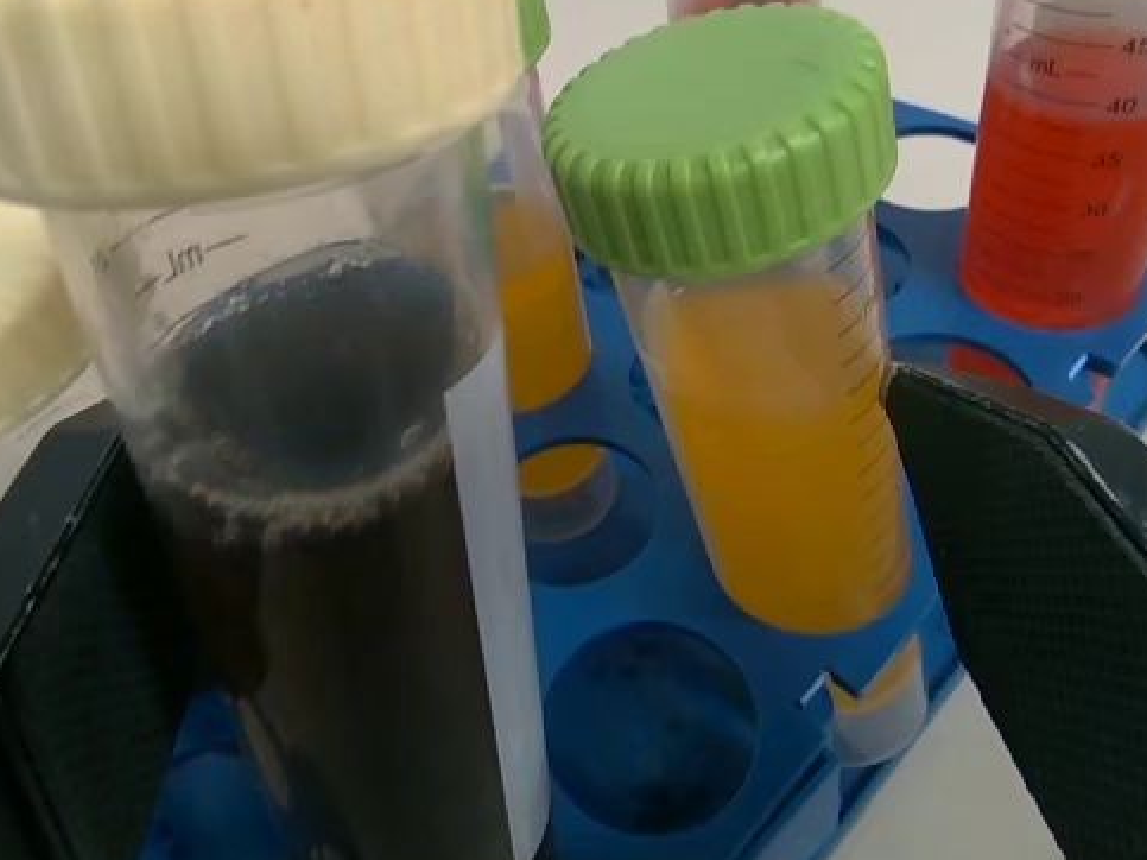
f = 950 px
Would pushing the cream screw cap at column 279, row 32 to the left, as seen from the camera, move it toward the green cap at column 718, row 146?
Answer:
No
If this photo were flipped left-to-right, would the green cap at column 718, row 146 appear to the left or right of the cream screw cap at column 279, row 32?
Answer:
Left
